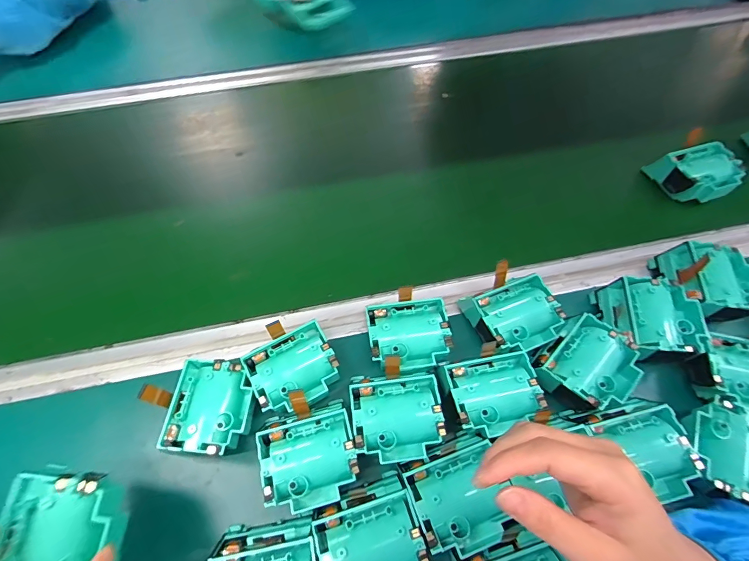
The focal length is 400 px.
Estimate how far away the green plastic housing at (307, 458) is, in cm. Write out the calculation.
Opposite edges: (260, 482), (356, 450)
True size: about 8.2 cm
Apparent size = sqrt((356 - 260)^2 + (482 - 450)^2) = 101 px
Distance = focal length * true size / apparent size = 400 * 8.2 / 101 = 32.5 cm
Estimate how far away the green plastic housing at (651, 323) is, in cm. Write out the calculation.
Opposite edges: (601, 318), (704, 318)
True size: about 10.0 cm
Apparent size = 704 - 601 = 103 px
Distance = focal length * true size / apparent size = 400 * 10.0 / 103 = 38.8 cm
